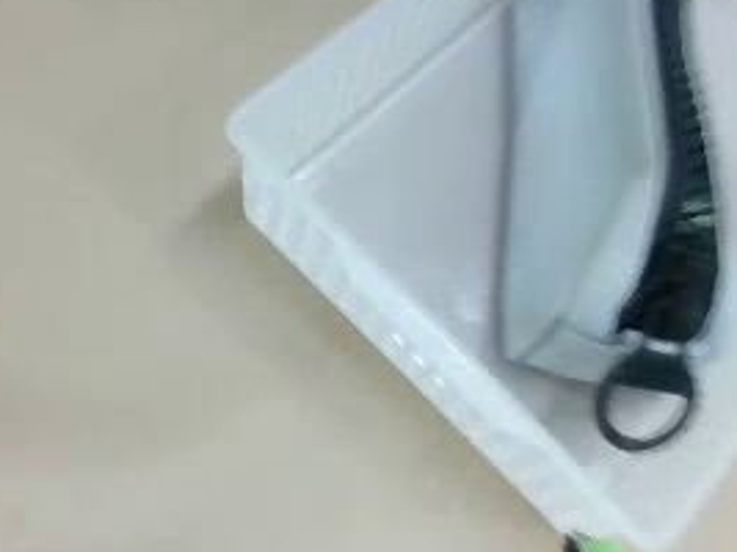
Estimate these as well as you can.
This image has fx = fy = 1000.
**Question:** In three-dimensional space, how far apart are the spot at (603, 114) and the basket at (423, 365), in meters? Return JSON.
**Answer:** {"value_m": 0.162}

**Question:** In three-dimensional space, how far apart are the spot at (368, 219) and the spot at (368, 418), in meters? Return JSON.
**Answer:** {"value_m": 0.107}

**Question:** In three-dimensional space, how far apart are the spot at (313, 426) and the spot at (382, 106), in meters? Return JSON.
**Answer:** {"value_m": 0.188}

**Question:** In three-dimensional space, how far apart are the spot at (169, 266) and the spot at (37, 48), in meters? Return JSON.
**Answer:** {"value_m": 0.145}

**Question:** What's the camera's distance to the spot at (37, 48), in meters? Return JSON.
**Answer:** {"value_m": 0.501}

